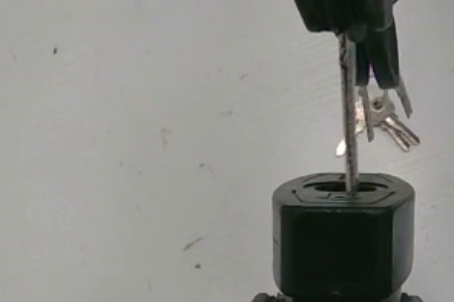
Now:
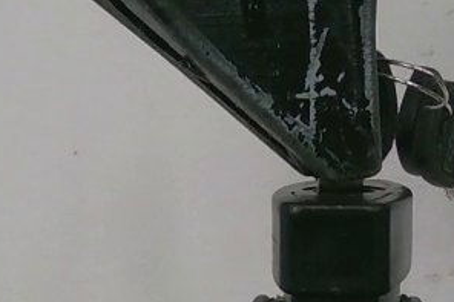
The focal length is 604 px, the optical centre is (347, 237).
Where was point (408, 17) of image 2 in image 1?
[205, 82]
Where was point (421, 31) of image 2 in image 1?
[218, 93]
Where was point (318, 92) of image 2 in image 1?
moved
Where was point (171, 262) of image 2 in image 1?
out of view
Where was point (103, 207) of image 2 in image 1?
out of view
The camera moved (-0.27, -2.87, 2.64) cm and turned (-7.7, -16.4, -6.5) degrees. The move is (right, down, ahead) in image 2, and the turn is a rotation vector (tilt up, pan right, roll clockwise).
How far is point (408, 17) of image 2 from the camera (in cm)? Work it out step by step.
In image 1: (205, 82)
Lens distortion: small
Without the rotation = (205, 82) rotated by (7.7, 16.4, 6.5) degrees = (401, -10)
Disparity in y = -10 - 17 = -27 px
Pixels from centre = -10 - 237 = -247 px
Depth = (focal length * move down - pixels from centre * move ahead) / disparity = (604 * (-2.87) - (-247) * 2.64) / (-27) = (-1733.48 - (-652.08)) / (-27) = -1081.4 / (-27) = 40.1 cm
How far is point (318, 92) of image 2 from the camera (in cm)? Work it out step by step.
In image 1: it moved, so can't triangulate
Depth: about 11.4 cm
